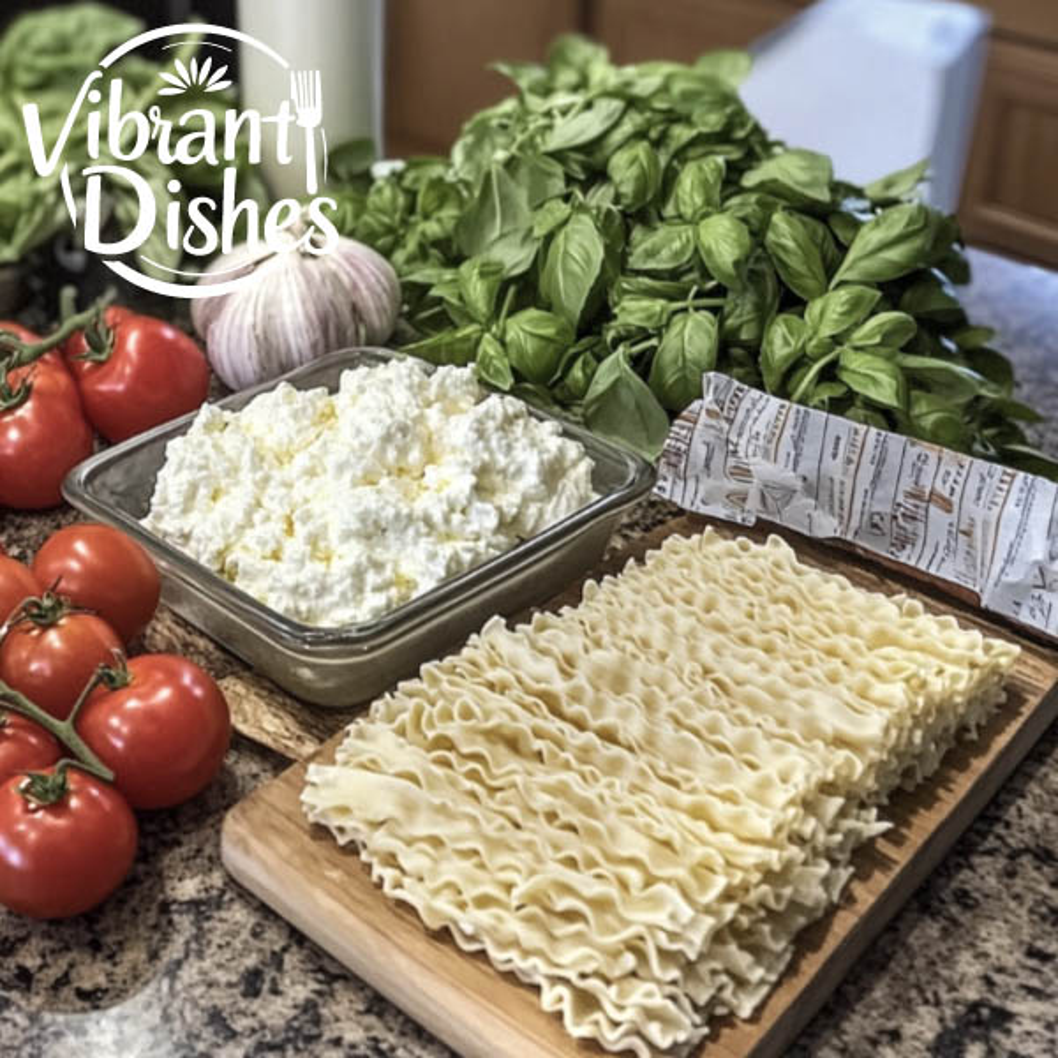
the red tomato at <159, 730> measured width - 5 cm.
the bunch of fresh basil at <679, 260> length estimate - 28 cm.
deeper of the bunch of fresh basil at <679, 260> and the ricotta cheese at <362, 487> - The bunch of fresh basil.
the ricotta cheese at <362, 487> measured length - 15 cm.
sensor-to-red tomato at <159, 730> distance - 65 cm.
